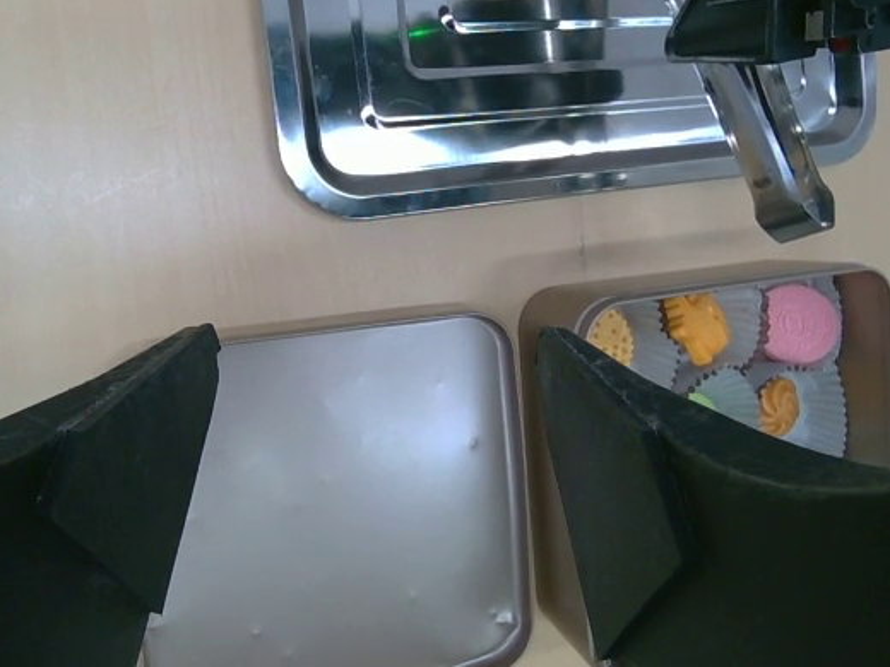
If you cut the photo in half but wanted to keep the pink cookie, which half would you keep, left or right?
Right

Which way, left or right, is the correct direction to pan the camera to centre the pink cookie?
Right

